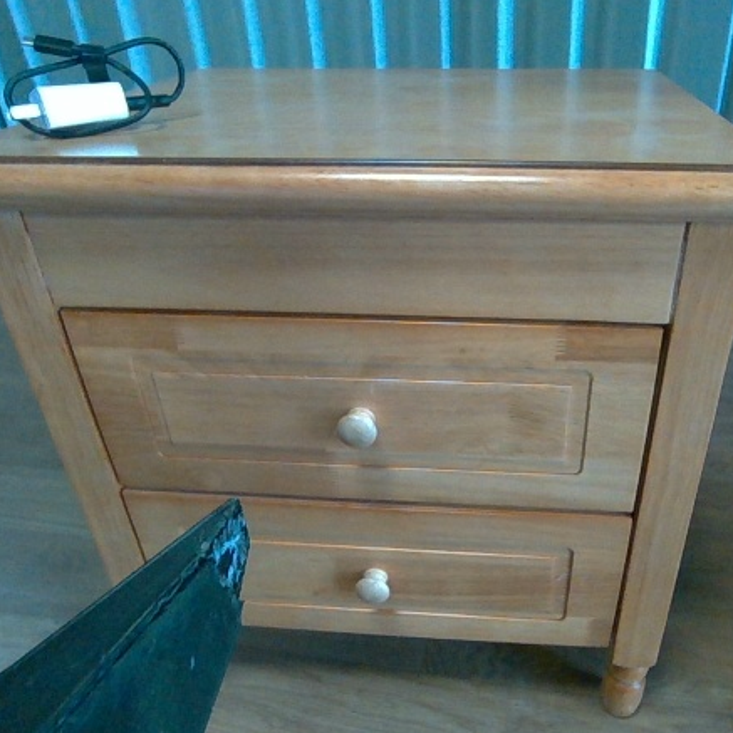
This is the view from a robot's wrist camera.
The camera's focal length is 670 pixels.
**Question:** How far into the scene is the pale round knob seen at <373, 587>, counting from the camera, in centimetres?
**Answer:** 49.8 centimetres

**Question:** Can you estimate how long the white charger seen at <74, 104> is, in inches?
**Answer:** 2.6 inches

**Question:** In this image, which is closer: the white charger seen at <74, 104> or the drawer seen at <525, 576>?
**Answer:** the white charger

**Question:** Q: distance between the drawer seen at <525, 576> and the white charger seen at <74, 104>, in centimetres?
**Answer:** 43.2 centimetres

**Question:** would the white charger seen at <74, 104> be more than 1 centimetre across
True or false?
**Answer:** true

